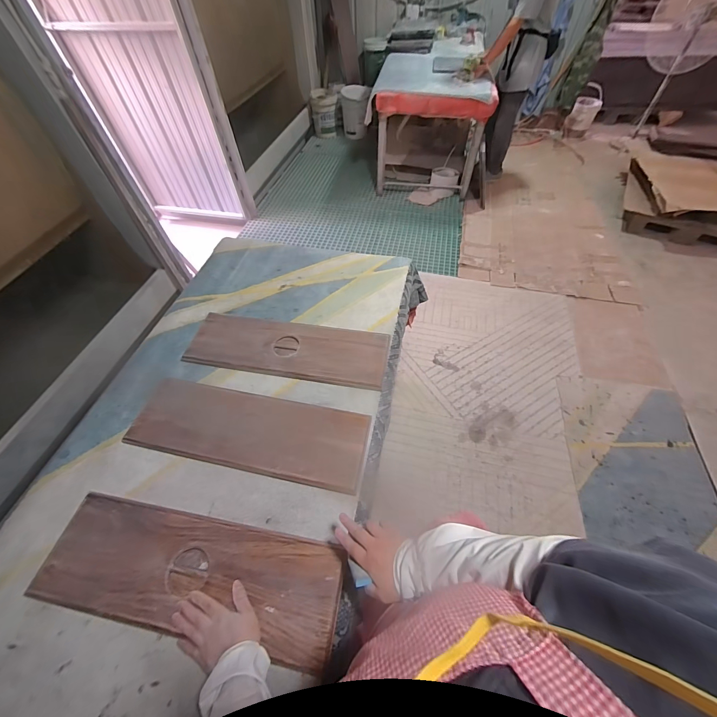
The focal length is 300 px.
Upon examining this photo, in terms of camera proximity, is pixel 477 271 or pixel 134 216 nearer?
pixel 134 216

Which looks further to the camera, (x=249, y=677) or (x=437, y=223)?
(x=437, y=223)

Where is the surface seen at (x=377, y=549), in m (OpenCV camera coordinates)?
(0.030, 0.307, 0.485)

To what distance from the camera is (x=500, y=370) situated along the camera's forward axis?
5.338ft

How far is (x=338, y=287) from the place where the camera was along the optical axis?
3.261ft

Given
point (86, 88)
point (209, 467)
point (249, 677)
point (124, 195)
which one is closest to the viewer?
point (249, 677)

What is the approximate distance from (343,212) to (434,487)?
218.8 cm

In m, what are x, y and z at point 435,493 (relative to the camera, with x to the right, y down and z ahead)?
(0.319, 0.563, 1.260)

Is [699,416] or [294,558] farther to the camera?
[699,416]

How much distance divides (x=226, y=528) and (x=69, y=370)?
53.65 inches

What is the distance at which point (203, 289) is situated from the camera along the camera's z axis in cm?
98.9

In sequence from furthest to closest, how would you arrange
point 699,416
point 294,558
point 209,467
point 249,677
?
point 699,416
point 209,467
point 294,558
point 249,677

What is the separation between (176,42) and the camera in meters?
1.650

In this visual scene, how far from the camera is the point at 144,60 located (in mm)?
1774

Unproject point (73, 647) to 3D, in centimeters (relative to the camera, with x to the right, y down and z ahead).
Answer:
(-48.2, 48.8, 51.1)

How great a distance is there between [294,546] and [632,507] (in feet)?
4.525

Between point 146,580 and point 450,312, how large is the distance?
1772mm

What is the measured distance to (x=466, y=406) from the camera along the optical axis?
1.513m

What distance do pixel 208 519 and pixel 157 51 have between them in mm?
2490

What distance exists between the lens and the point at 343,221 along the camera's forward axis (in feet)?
8.029

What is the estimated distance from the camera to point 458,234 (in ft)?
7.645

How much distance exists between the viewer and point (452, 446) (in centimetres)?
140.1

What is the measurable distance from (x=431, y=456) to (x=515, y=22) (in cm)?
267.6
